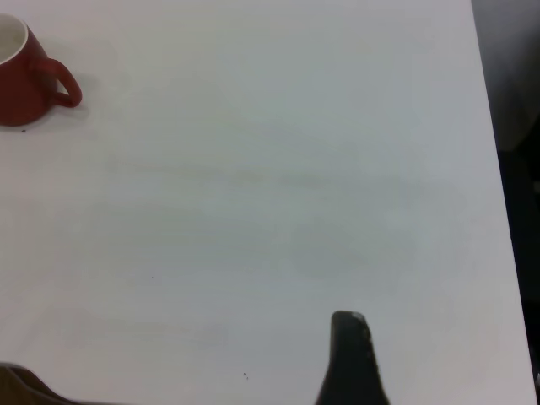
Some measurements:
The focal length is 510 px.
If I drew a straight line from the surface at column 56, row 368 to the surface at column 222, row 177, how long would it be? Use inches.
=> approx. 9.3 in
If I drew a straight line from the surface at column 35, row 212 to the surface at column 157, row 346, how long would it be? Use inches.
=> approx. 7.3 in
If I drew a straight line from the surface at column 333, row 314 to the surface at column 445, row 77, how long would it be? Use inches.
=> approx. 13.0 in
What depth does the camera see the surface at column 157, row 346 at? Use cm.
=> approx. 45.3 cm
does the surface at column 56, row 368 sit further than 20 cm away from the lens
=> yep
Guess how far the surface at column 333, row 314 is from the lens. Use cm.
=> approx. 47.3 cm
